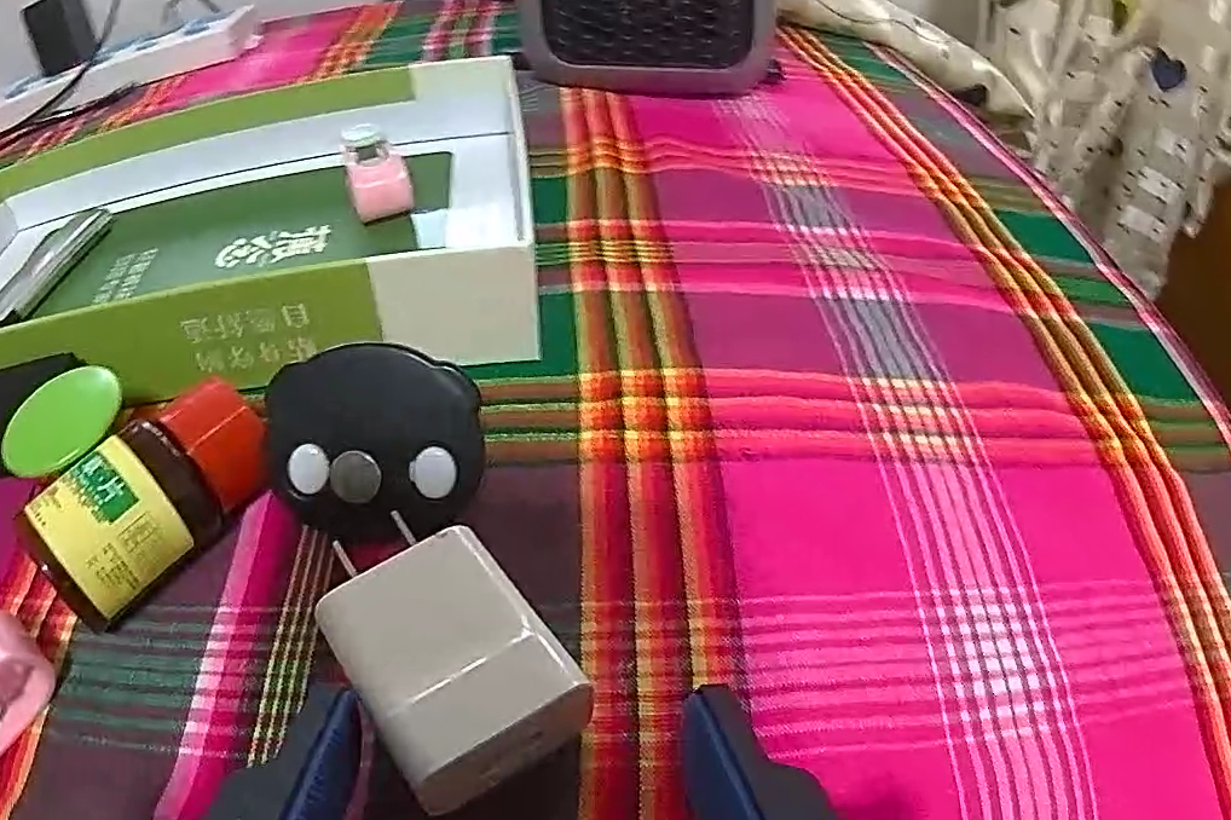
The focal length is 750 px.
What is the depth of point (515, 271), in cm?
16.4
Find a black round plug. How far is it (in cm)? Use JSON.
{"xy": [375, 449], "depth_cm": 14.5}
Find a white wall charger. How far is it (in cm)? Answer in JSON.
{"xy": [456, 667], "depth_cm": 11.4}
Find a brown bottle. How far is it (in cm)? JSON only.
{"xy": [139, 503], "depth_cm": 13.2}
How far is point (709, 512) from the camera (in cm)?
15.3
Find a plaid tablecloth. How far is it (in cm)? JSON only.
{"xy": [943, 491], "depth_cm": 15.1}
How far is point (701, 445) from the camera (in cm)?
16.4
